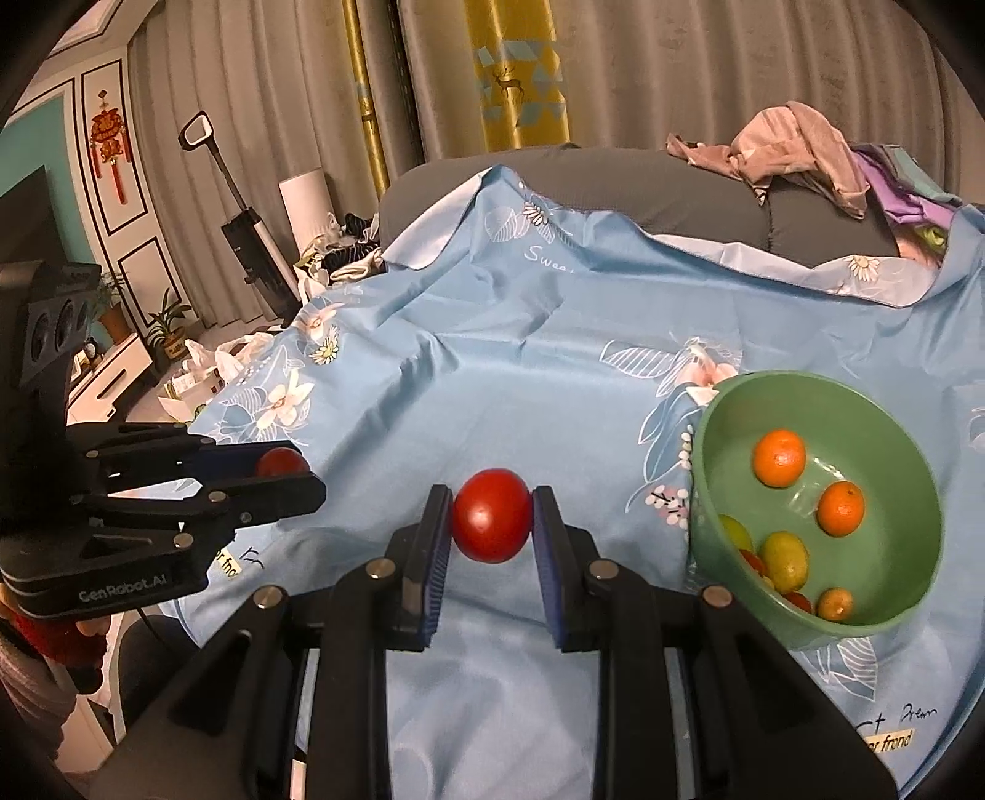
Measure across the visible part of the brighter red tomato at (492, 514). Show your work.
Actual span ≈ 3.0 cm
Edge pixels: (492, 469), (492, 564)
Span in the image = 564 - 469 = 95 px
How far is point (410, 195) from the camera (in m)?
0.692
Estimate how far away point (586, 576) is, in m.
0.076
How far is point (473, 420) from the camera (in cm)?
35.5
